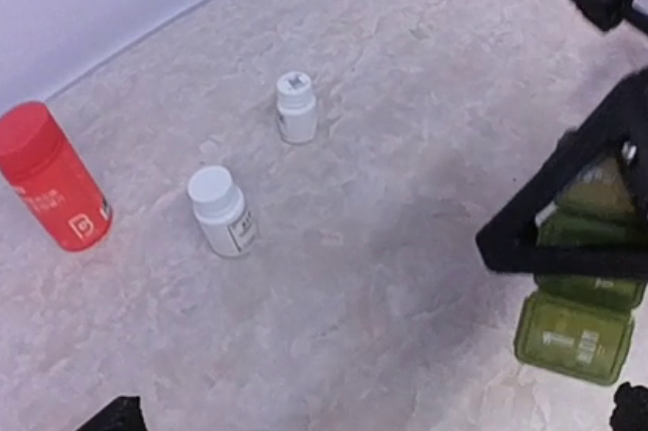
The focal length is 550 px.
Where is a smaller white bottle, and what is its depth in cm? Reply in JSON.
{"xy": [297, 106], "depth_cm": 39.6}
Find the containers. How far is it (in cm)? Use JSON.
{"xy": [578, 328], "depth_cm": 17.4}
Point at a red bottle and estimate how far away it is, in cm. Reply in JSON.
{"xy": [47, 177], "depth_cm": 31.6}
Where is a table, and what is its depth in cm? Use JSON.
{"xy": [388, 295], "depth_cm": 32.6}
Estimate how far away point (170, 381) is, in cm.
29.6
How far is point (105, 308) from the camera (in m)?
0.334
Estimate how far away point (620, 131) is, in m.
0.150
